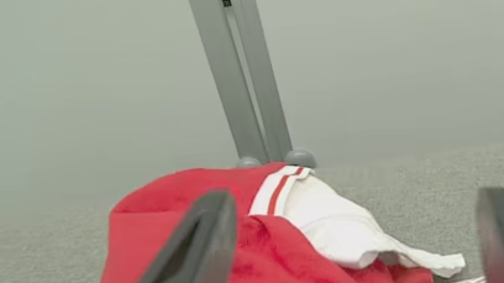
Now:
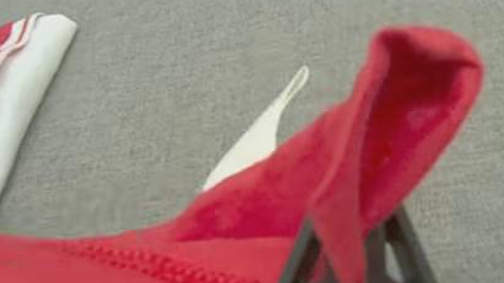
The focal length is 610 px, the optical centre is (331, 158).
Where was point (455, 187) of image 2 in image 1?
out of view
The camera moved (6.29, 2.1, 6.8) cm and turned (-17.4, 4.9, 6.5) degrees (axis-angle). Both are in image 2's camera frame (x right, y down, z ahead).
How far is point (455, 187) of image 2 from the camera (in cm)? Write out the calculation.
In image 1: out of view, so can't triangulate
Estimated depth ≈ 17.8 cm
